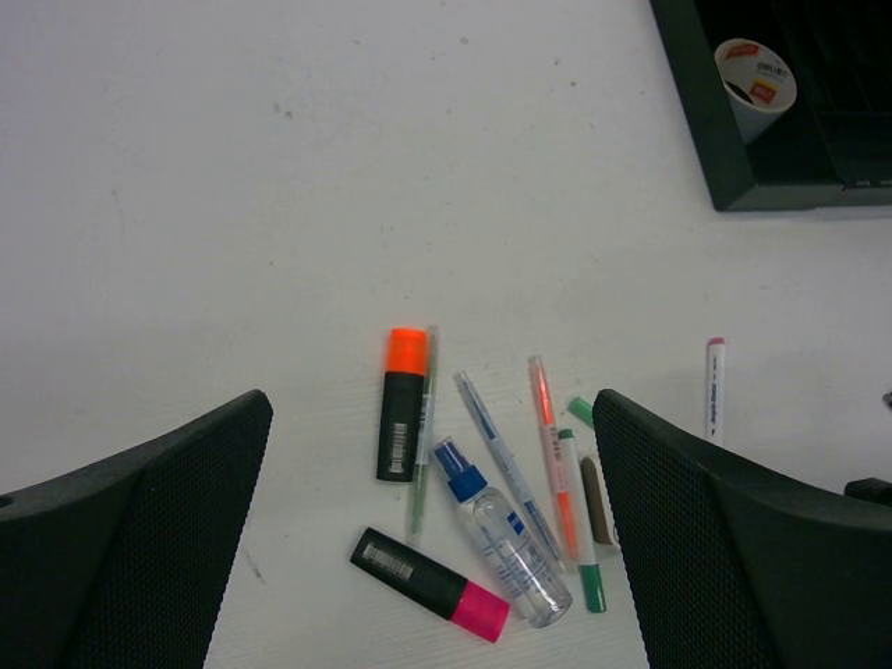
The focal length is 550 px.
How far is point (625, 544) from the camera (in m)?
0.125
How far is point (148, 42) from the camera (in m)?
0.428
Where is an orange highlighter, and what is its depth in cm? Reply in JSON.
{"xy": [555, 460], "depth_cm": 38.1}
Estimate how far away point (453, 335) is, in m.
0.401
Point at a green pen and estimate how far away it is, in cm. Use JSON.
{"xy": [425, 435], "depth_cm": 36.9}
